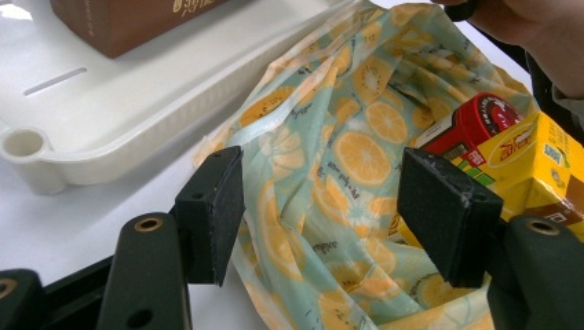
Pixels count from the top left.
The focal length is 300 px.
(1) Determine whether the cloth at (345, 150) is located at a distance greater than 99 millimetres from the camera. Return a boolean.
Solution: true
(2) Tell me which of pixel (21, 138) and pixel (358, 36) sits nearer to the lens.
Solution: pixel (21, 138)
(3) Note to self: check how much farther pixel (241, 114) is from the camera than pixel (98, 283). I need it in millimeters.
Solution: 118 millimetres
